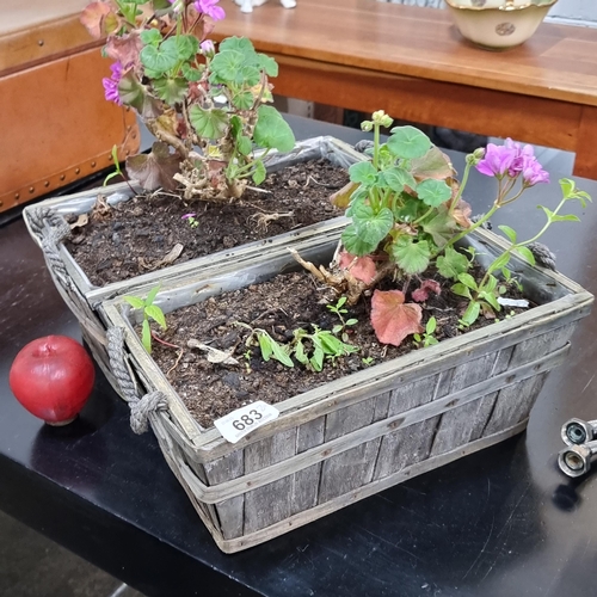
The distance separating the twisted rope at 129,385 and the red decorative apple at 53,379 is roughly 12.7cm.
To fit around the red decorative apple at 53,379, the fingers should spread 7.9cm.
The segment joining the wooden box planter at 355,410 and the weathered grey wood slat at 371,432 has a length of 3.6cm.
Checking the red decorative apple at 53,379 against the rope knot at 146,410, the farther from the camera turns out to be the red decorative apple.
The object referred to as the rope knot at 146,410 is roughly 3.7cm long.
